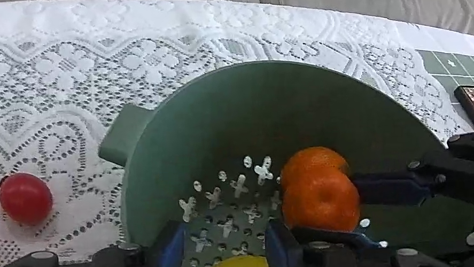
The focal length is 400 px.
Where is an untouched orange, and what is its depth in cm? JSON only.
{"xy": [316, 157], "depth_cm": 23.7}
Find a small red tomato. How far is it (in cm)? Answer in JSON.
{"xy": [25, 196], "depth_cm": 20.9}
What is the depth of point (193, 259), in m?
0.234
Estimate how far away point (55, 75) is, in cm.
30.6
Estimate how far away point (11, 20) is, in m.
0.339
